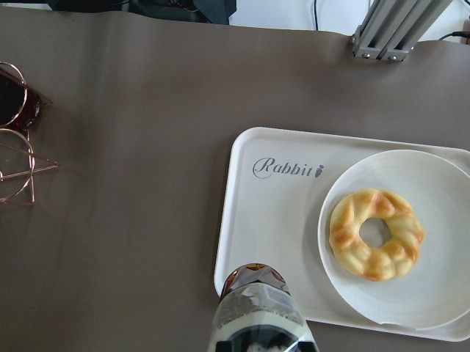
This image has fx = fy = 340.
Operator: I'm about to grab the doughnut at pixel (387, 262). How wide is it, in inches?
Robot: 3.9 in.
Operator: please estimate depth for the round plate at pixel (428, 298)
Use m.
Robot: 0.389 m.
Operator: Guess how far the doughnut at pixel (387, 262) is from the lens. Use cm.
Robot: 37.6 cm.
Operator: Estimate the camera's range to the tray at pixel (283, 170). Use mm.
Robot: 427 mm.
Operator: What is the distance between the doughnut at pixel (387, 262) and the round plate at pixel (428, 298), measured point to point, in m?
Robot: 0.071 m.
